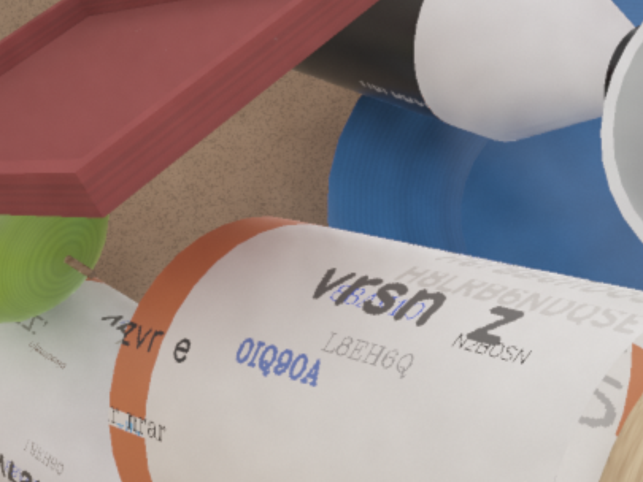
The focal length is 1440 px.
Of the bottle at <454, 19> and the jar at <480, 439>, the camera is farther from the bottle.
The 3D distance between the bottle at <454, 19> and the jar at <480, 439> comes to 18.9cm.
In terms of distance to the camera, between the surface at <157, 328> and the surface at <432, 45> the larger belongs to the surface at <432, 45>.
The surface at <353, 371> appears at a camera distance of 28.7cm.
The actual distance between the surface at <415, 133> and the surface at <353, 371> is close to 22.3cm.
From the surface at <126, 225> to the surface at <145, 308> it is 22.1cm.
The camera sees the surface at <308, 87> at a depth of 57.7cm.
